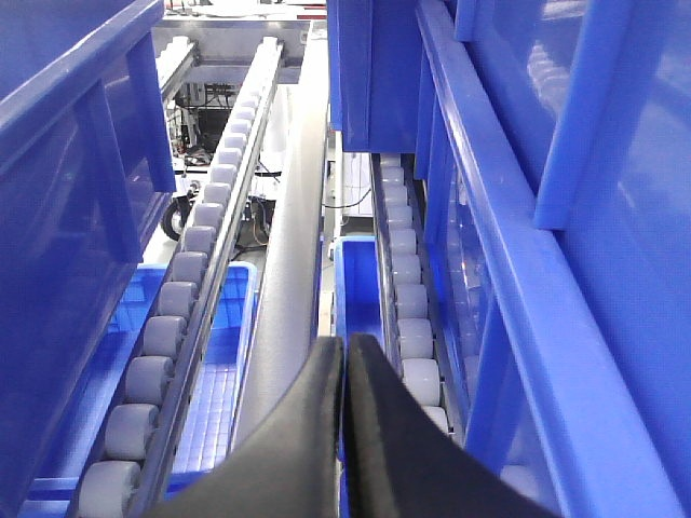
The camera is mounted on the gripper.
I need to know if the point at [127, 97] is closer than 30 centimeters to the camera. no
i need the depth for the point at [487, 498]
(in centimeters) 6.2
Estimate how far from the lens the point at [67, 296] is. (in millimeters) 309
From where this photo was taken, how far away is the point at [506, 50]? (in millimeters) 254
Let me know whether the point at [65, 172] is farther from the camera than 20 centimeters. yes
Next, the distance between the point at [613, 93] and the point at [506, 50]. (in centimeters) 12.0
